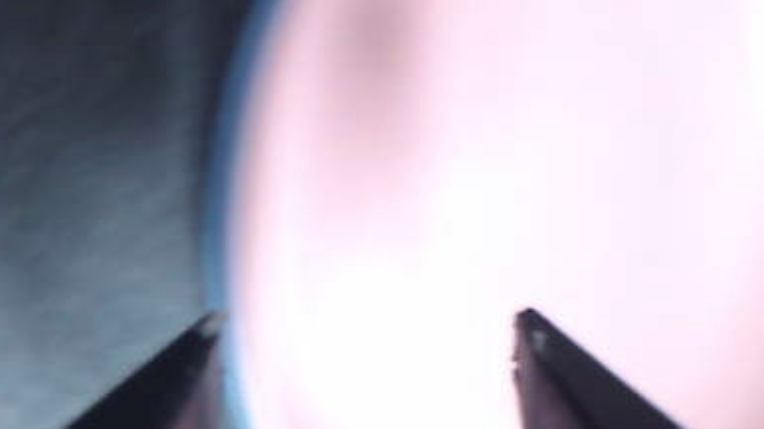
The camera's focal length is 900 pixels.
- the pink plate located at (565,147) forward separation from fingertips along the gripper's axis: 0.101 m
- the pink plate located at (565,147) lateral offset from jaws: 0.047 m to the right
